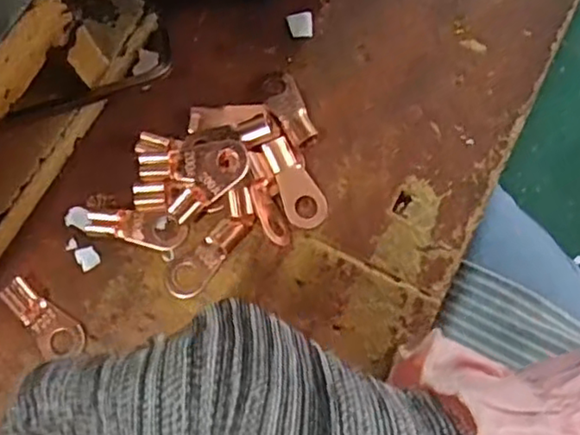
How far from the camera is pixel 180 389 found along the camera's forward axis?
0.14m

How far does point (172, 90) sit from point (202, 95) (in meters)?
0.01

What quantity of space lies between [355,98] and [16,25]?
0.469ft

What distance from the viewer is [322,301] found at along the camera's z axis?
277mm

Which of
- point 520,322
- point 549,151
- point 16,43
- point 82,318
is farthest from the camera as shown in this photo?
point 549,151

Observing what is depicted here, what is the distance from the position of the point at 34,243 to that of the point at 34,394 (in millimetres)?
144

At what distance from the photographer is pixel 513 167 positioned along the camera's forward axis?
996 mm

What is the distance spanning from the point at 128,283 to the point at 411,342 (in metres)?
0.12

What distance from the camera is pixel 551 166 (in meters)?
0.98

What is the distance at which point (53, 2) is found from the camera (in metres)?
0.23

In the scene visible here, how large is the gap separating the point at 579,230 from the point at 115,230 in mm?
866

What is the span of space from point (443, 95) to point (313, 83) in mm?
59

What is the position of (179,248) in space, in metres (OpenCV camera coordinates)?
(-0.047, 0.013, 0.284)

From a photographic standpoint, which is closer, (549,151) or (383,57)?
(383,57)

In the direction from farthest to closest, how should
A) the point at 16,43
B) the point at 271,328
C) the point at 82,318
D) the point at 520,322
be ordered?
the point at 520,322, the point at 82,318, the point at 16,43, the point at 271,328

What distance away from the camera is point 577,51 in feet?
3.42

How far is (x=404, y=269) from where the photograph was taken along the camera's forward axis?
0.28m

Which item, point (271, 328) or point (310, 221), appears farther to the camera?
point (310, 221)

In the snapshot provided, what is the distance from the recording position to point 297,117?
291 mm

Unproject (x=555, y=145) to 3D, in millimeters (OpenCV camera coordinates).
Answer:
(404, -110, 986)

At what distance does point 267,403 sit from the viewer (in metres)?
0.14

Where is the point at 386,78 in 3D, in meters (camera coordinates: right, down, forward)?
(0.044, -0.064, 0.300)

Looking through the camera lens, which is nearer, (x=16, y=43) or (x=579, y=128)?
(x=16, y=43)
